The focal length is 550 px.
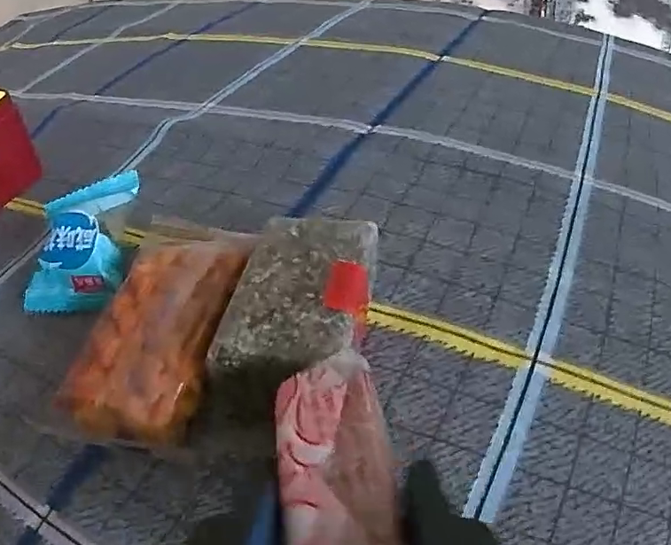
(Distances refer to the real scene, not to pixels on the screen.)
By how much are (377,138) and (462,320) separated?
11.8 centimetres

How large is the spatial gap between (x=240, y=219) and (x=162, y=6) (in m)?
0.412

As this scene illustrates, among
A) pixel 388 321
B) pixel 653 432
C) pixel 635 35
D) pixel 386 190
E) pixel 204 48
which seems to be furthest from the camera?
pixel 635 35

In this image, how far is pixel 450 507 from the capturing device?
9.0 cm

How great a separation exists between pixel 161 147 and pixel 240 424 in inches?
6.88

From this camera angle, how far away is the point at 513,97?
287 mm

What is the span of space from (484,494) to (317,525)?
5.6cm

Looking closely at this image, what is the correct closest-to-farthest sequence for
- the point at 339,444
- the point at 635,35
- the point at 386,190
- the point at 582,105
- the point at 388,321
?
the point at 339,444, the point at 388,321, the point at 386,190, the point at 582,105, the point at 635,35

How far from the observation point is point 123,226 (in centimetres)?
22.1

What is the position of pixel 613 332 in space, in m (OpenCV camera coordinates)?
(0.092, 0.018, 0.163)

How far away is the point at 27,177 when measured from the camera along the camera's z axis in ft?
0.849

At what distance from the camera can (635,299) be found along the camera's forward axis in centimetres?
17.3

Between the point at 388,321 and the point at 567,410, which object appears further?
the point at 388,321

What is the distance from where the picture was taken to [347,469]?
99mm

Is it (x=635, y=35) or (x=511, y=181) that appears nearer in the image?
(x=511, y=181)

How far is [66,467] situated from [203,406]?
0.047m

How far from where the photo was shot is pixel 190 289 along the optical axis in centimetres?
16.2

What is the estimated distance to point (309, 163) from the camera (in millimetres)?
243

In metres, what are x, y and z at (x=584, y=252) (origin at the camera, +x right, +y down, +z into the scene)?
(0.094, -0.009, 0.191)

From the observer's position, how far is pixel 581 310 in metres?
0.170

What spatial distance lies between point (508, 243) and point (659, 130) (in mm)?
153

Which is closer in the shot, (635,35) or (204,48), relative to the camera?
(204,48)

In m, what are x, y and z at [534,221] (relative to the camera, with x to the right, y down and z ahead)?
(0.078, -0.021, 0.205)
